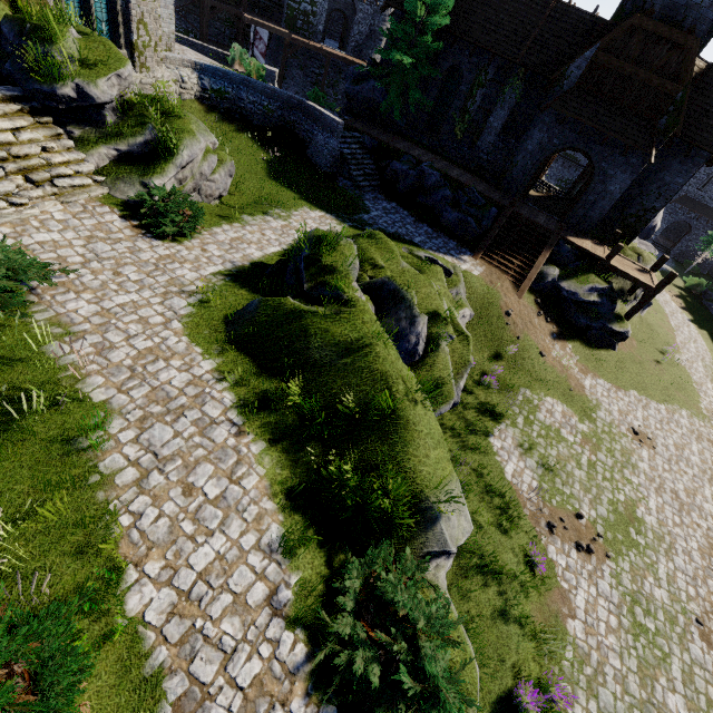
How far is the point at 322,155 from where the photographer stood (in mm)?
20375

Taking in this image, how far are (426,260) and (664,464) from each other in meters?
13.7

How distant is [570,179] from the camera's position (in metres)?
51.8

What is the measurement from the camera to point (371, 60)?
75.0 feet

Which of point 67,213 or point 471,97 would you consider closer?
point 67,213

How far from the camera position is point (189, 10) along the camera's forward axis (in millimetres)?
32750

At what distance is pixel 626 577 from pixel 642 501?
12.3 feet

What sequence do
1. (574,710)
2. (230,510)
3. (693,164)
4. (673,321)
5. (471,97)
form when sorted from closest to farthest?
(230,510)
(574,710)
(693,164)
(471,97)
(673,321)

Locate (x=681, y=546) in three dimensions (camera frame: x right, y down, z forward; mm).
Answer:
(11437, 6689, 12555)

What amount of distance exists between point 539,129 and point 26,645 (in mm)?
27057

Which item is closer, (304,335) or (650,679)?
(304,335)

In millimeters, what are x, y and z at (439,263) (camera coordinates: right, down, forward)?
(3769, -4224, 16188)

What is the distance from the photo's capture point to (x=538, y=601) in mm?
9539

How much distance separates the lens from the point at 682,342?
2639 centimetres

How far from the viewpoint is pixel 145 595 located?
16.3 feet

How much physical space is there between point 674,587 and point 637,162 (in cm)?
1997

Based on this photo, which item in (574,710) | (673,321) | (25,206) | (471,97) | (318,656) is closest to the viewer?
(318,656)

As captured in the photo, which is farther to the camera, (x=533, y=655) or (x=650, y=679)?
(x=650, y=679)

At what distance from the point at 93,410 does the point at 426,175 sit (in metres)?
20.4

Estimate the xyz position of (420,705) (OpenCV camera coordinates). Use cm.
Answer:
(95, 520, 531)

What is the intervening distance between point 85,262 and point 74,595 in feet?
24.7

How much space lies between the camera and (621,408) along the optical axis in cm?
1742

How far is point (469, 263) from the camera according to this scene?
18.7 metres
